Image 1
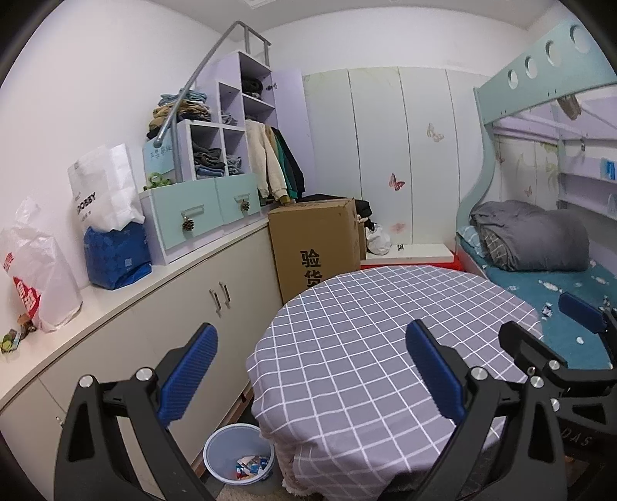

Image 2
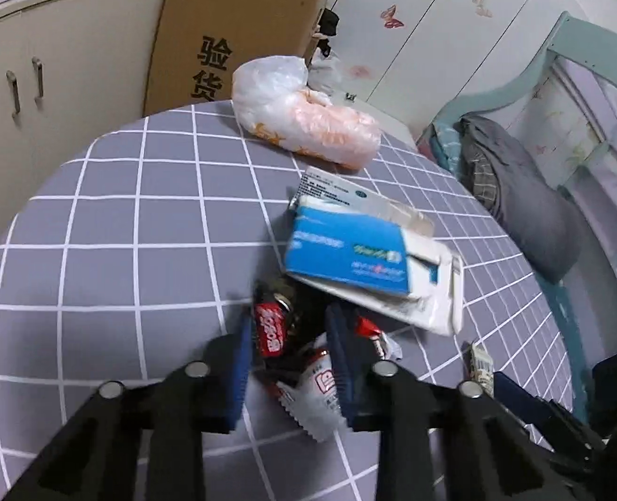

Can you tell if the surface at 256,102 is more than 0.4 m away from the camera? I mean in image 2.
No
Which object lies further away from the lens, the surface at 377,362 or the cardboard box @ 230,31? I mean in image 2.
Probably the cardboard box @ 230,31.
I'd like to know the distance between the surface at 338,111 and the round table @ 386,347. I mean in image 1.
About 1.8 m.
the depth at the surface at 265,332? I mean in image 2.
It's about 0.1 m away.
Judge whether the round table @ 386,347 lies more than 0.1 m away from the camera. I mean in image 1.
Yes
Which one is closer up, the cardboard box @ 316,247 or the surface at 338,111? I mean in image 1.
I'd say the cardboard box @ 316,247.
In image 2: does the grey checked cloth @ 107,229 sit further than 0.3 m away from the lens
No
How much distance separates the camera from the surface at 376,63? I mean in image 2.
The depth is 1.2 m.
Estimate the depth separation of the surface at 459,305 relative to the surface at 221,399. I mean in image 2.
Looks like 0.1 m.
